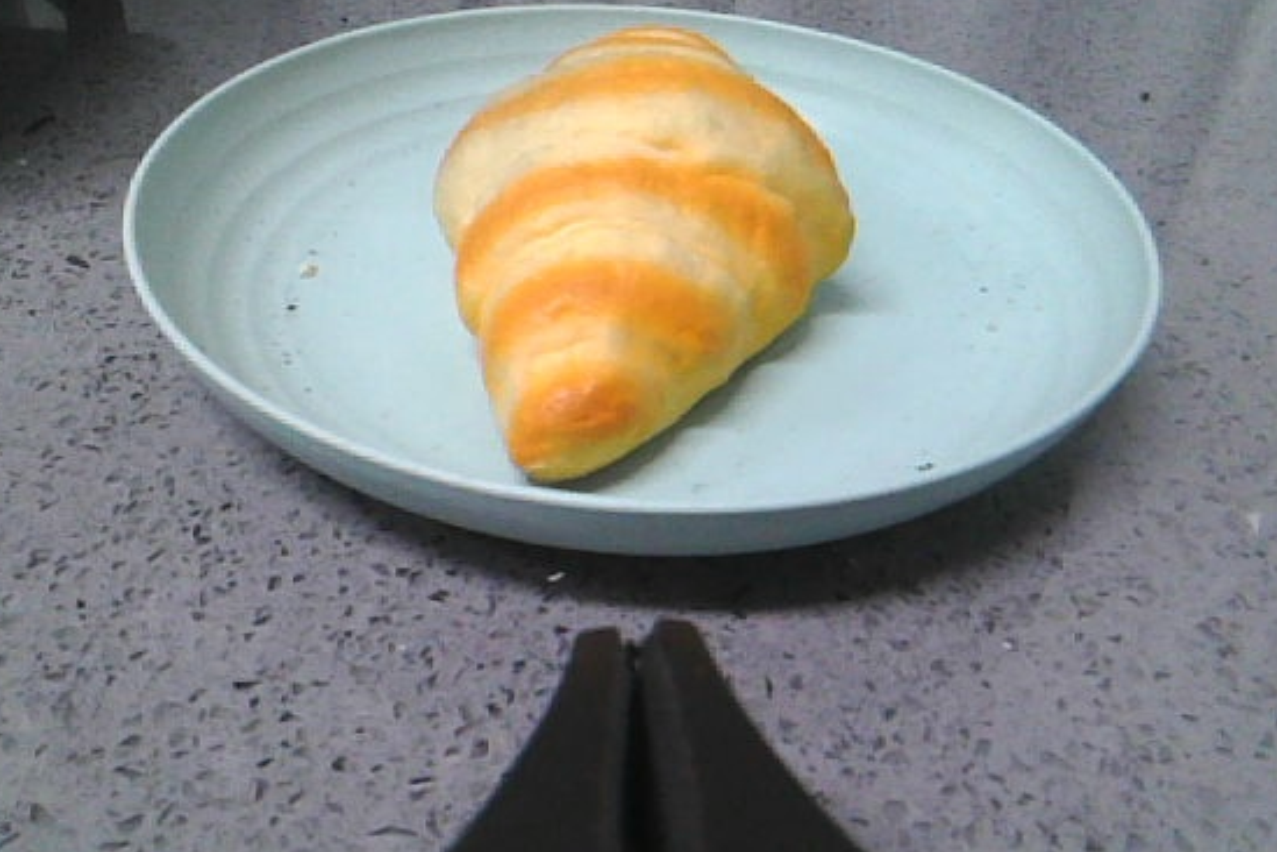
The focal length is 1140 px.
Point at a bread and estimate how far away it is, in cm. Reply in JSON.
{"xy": [631, 245], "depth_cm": 19.6}
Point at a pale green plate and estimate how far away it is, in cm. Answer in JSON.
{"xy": [985, 368], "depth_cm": 22.9}
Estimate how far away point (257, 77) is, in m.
0.263
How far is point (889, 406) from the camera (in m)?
0.220
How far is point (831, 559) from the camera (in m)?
0.190
